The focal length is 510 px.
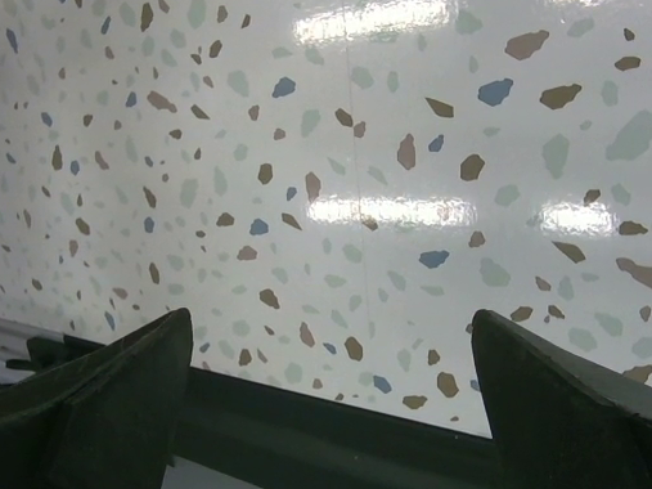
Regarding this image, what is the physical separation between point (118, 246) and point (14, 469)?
43.1 cm

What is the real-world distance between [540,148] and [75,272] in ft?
1.502

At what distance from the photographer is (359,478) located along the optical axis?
1.284 ft

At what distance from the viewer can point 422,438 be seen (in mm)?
353

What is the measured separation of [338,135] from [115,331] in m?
0.336

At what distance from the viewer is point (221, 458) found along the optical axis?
1.559ft

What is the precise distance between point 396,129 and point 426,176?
0.033m

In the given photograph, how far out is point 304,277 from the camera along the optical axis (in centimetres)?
36.8

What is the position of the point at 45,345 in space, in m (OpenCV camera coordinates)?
(-0.327, 0.118, 0.587)

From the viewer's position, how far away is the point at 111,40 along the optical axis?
1.304 ft

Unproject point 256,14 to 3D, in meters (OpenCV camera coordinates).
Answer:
(-0.044, -0.146, 0.326)

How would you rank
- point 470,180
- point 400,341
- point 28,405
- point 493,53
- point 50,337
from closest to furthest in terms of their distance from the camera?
point 28,405 → point 493,53 → point 470,180 → point 400,341 → point 50,337

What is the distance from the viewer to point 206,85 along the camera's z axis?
0.363 m

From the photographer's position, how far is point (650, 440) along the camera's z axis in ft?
0.211

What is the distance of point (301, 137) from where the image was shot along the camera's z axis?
0.335m

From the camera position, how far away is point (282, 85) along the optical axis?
0.331 m

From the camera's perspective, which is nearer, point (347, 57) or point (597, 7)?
point (597, 7)

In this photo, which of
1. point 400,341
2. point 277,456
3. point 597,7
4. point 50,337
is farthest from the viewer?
point 50,337

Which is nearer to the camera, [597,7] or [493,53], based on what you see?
[597,7]

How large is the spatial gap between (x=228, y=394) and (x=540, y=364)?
0.388 meters

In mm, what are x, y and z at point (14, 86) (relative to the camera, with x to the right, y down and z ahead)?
(-292, -148, 481)

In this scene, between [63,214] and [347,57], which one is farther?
[63,214]

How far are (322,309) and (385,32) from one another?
0.619 feet
